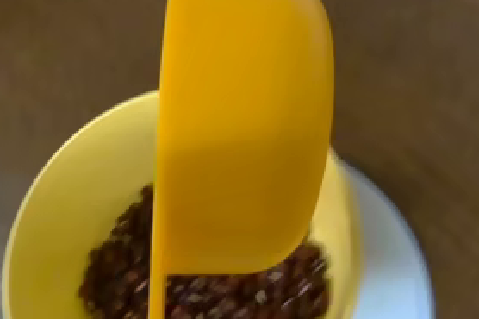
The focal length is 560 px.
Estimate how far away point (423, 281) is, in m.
0.20
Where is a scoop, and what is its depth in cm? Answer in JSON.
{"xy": [248, 68], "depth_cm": 10.3}
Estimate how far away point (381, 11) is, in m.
0.28
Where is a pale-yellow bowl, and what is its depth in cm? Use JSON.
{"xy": [85, 188], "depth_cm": 21.6}
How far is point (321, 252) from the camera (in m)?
0.20
